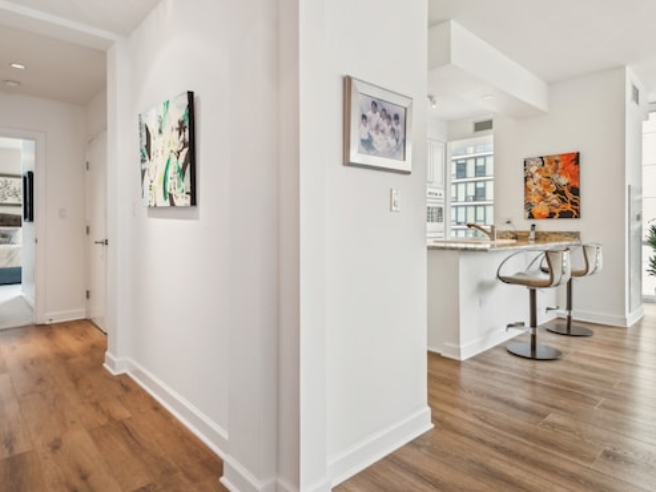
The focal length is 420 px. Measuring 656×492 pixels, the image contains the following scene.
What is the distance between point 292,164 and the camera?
1570 mm

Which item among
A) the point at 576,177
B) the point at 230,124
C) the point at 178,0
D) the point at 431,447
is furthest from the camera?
the point at 576,177

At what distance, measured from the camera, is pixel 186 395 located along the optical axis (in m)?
2.41

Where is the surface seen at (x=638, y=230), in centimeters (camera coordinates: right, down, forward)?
(370, -18, 496)

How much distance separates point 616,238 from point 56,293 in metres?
6.31

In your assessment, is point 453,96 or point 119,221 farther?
point 453,96

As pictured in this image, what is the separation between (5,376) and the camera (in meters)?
3.12

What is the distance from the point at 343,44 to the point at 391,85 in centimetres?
34

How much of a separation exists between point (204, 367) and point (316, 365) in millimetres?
909

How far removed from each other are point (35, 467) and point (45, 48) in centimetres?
322

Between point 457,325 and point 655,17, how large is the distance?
2995 mm

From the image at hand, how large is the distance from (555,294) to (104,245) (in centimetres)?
483

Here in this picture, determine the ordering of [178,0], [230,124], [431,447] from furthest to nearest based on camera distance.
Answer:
[178,0]
[431,447]
[230,124]

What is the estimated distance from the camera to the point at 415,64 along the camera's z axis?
2.22 m

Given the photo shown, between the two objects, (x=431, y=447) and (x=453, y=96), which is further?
(x=453, y=96)

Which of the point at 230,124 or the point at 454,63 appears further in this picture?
the point at 454,63

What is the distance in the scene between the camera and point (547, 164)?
497cm

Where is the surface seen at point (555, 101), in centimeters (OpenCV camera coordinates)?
(266, -168, 491)

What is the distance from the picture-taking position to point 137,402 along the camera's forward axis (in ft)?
8.73

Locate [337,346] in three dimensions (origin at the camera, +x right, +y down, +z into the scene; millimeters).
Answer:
(42, 441, 1836)

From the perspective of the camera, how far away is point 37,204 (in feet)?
15.9

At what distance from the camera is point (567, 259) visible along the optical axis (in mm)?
3461

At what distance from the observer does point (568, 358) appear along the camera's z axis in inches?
135
